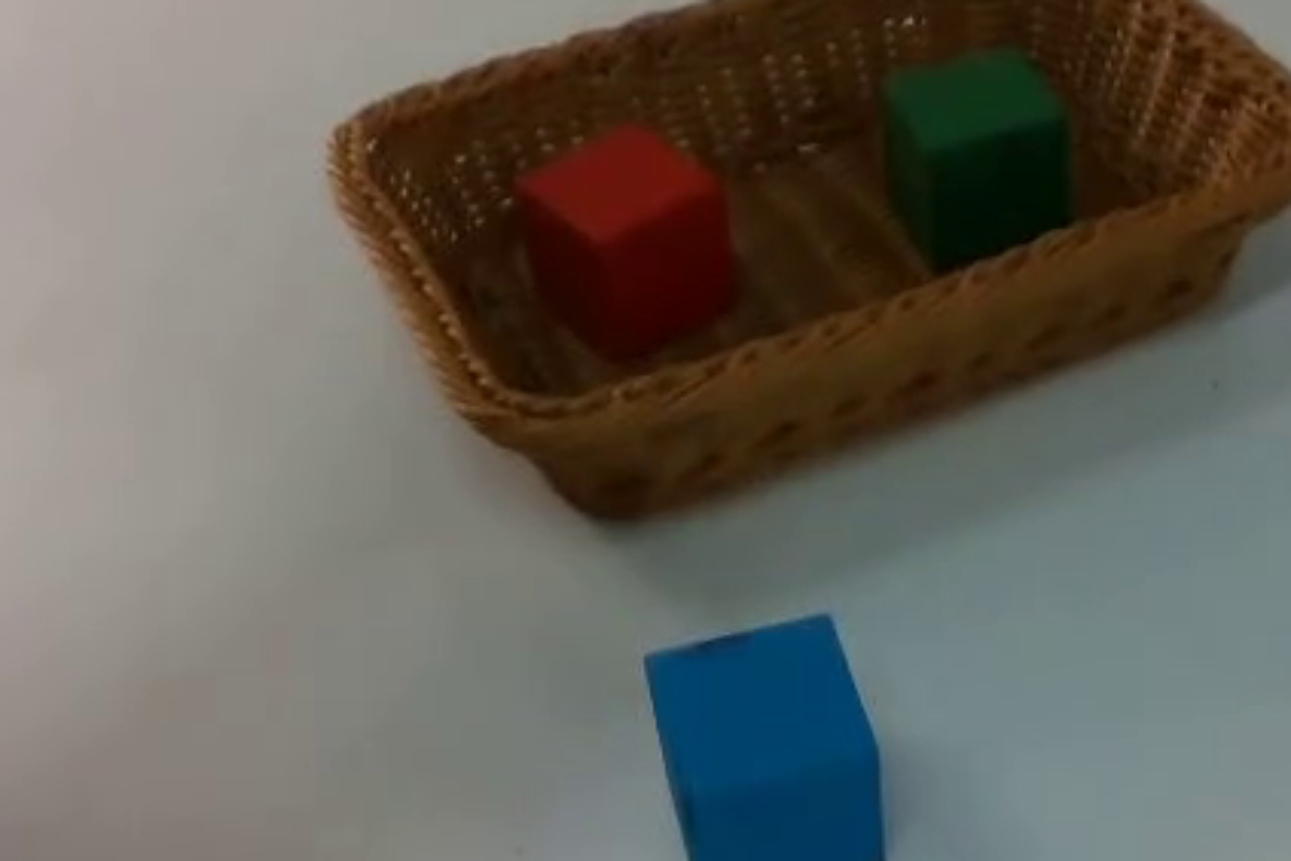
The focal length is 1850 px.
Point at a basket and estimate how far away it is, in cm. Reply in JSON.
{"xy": [843, 346], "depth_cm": 53.7}
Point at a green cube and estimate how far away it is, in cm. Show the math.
Pixel: (978, 126)
Endpoints: (890, 177), (1066, 138)
Size in the image = √((1066 − 890)² + (177 − 138)²) = 180 px
Actual size ≈ 6.3 cm
Depth = focal length × actual size / size in the image = 1850 × 6.3 / 180 = 64.8 cm
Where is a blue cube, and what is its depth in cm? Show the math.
Pixel: (761, 715)
Endpoints: (669, 785), (870, 734)
Size in the image = √((870 − 669)² + (785 − 734)²) = 207 px
Actual size ≈ 5.0 cm
Depth = focal length × actual size / size in the image = 1850 × 5.0 / 207 = 44.7 cm
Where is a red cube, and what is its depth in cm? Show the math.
Pixel: (627, 224)
Endpoints: (582, 144), (679, 338)
Size in the image = √((679 − 582)² + (338 − 144)²) = 217 px
Actual size ≈ 6.9 cm
Depth = focal length × actual size / size in the image = 1850 × 6.9 / 217 = 58.8 cm
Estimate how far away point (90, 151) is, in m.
0.729
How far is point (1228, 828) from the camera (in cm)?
49.2
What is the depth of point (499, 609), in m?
0.556
